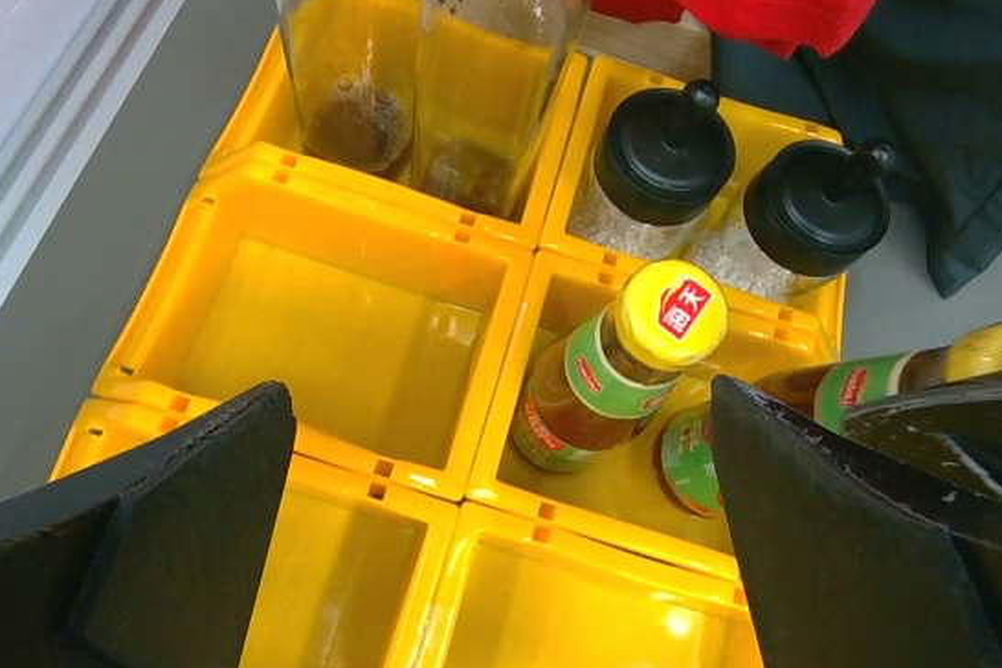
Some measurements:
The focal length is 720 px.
<question>Looking at the picture, what's the actual width of the jar lid at (665, 156)?</question>
<answer>around 6.5 centimetres</answer>
<question>Measure the straight-line distance from the jar lid at (665, 156) to the yellow tray at (331, 292).</question>
<answer>around 19.2 centimetres</answer>
<question>Can you tell how far the yellow tray at (331, 292) is from the camera?</question>
<answer>around 39.7 centimetres</answer>
